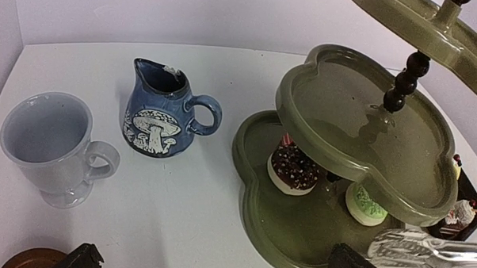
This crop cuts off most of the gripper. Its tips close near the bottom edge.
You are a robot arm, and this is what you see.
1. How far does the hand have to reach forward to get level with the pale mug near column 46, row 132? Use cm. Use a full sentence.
In the pointing direction, the distance still to close between the jaws and the pale mug is 14.5 centimeters.
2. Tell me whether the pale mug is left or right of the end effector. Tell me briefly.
The pale mug is positioned to the gripper's left.
